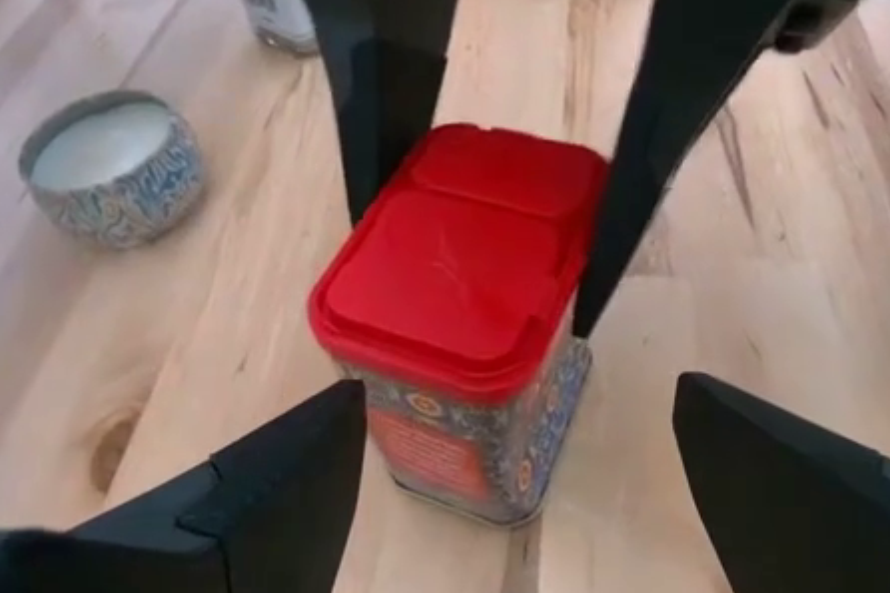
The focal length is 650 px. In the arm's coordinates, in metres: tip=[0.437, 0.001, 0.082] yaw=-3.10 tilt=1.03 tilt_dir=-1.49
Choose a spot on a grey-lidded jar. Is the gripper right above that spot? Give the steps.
Grey-lidded jar: at (280, 14)
Spot straight below the gripper: (523, 413)
Error right in the picture ≈ -0.099 m
Error up in the picture ≈ 0.236 m
Picture right, in the arm's axes = (cos(yaw), sin(yaw)) = (cos(-3.10), sin(-3.10)) = (-0.999, -0.042)
Picture up, in the arm's axes = (-sin(yaw), cos(yaw)) = (0.042, -0.999)
Move = error right * picture right + error up * picture up = -0.099 * (-0.999, -0.042) + 0.236 * (0.042, -0.999) = (0.109, -0.232) m
Goal = tip + move = (0.437, 0.001) + (0.109, -0.232) = (0.546, -0.231) m
Distance to move = sqrt(0.109^2 + (-0.232)^2) = 0.256 m
Lined up (within 0.02 m)? 0.256 >= 0.02, so no
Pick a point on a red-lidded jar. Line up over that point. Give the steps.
Red-lidded jar: at (440, 302)
Spot straight below the gripper: (523, 413)
Error right in the picture ≈ -0.014 m
Error up in the picture ≈ 0.020 m
Picture right, in the arm's axes = (cos(yaw), sin(yaw)) = (cos(-3.10), sin(-3.10)) = (-0.999, -0.042)
Picture up, in the arm's axes = (-sin(yaw), cos(yaw)) = (0.042, -0.999)
Move = error right * picture right + error up * picture up = -0.014 * (-0.999, -0.042) + 0.020 * (0.042, -0.999) = (0.015, -0.019) m
Goal = tip + move = (0.437, 0.001) + (0.015, -0.019) = (0.452, -0.018) m
Distance to move = sqrt(0.015^2 + (-0.019)^2) = 0.024 m
Already lined up (within 0.02 m)? 0.024 >= 0.02, so no
